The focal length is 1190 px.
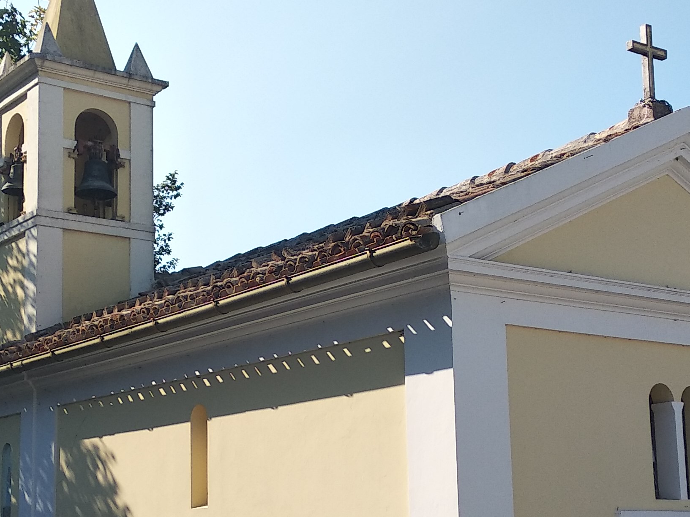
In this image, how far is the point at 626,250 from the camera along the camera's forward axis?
935cm

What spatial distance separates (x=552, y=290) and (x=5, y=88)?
9.20m

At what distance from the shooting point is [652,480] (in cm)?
904

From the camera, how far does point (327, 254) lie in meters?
8.61

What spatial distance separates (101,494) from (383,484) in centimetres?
430

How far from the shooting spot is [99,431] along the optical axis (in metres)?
11.9

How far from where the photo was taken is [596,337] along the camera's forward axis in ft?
29.5

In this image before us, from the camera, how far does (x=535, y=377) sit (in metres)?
8.52

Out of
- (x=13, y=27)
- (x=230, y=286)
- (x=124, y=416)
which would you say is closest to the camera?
(x=230, y=286)

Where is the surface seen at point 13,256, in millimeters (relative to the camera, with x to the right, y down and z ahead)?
(-4098, -12, 14699)

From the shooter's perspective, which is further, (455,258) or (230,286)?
(230,286)

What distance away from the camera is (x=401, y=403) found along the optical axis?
842 centimetres

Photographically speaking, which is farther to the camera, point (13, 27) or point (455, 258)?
point (13, 27)

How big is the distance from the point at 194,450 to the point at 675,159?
15.8 ft

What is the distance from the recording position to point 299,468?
30.4 feet

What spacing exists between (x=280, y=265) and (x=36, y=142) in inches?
251

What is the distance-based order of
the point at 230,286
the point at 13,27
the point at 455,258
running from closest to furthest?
the point at 455,258, the point at 230,286, the point at 13,27

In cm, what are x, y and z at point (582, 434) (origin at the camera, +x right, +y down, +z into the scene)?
(174, 130, 871)

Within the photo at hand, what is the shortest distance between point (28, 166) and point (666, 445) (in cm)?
873

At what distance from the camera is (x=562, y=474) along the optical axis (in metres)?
8.48

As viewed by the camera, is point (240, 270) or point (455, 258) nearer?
point (455, 258)

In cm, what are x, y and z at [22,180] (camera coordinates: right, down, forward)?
(-407, -97, 1507)

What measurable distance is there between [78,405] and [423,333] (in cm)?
531
